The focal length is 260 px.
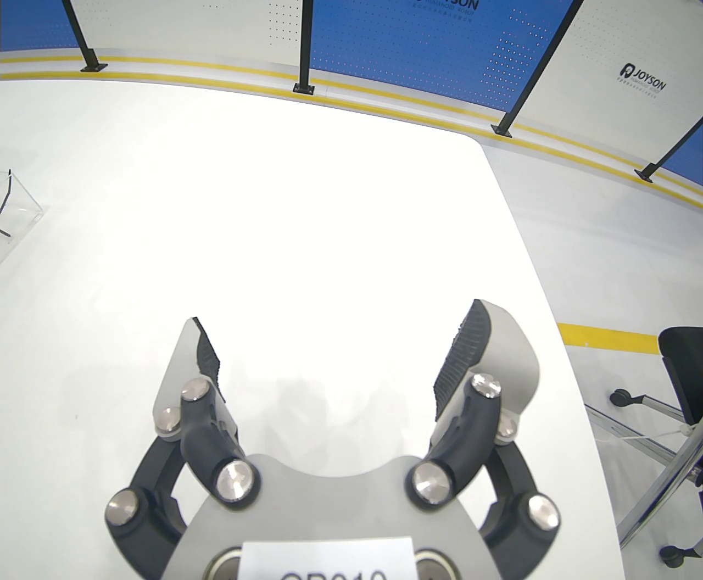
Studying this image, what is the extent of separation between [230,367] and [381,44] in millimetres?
2120

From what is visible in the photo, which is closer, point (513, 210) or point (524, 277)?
point (524, 277)

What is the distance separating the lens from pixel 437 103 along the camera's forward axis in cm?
182.8

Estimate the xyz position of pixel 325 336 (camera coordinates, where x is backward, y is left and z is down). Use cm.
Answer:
(-20.6, 1.3, 3.5)

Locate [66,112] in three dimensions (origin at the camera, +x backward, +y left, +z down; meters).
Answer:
(-0.308, 0.352, -0.232)

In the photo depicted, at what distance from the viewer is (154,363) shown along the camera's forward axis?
0.18m

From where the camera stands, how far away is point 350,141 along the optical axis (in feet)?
1.18

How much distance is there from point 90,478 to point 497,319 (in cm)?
22.0

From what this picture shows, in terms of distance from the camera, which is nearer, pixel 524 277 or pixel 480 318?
pixel 480 318

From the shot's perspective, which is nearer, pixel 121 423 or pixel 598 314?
pixel 121 423

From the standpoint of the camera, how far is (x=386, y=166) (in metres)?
0.34

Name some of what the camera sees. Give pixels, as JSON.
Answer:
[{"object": "clear tray", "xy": [22, 211]}, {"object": "zip tie", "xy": [6, 193]}]

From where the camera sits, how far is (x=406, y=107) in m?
1.82

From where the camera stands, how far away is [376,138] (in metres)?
0.37

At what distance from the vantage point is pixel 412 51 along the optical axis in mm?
1567

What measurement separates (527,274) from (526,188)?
1699 mm

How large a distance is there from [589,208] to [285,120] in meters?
2.04

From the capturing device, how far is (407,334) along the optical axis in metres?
0.22
